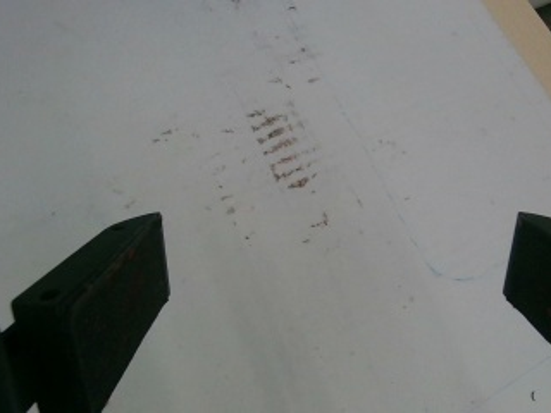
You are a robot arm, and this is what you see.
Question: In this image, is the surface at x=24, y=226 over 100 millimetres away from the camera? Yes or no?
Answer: yes

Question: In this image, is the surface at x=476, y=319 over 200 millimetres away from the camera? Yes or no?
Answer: yes

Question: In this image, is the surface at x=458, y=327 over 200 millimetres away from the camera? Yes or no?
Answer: yes

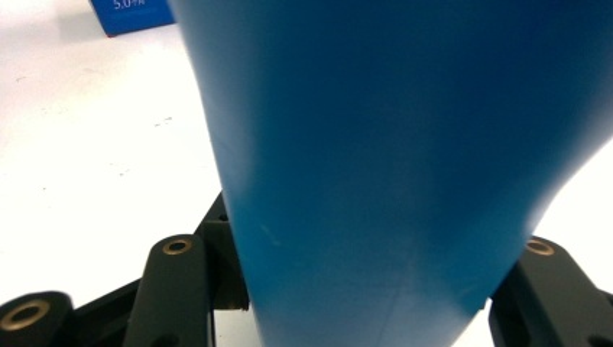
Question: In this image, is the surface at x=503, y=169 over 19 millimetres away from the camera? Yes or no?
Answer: yes

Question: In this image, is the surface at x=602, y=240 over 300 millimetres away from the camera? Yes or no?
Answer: no

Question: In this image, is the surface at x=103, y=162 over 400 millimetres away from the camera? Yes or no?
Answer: no

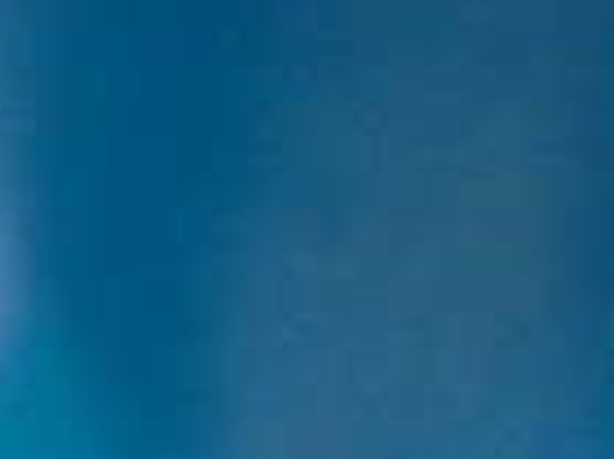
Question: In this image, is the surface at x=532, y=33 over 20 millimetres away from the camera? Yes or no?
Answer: yes

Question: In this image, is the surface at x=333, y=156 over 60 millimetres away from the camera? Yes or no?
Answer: no

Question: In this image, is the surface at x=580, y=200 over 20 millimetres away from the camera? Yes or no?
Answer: yes

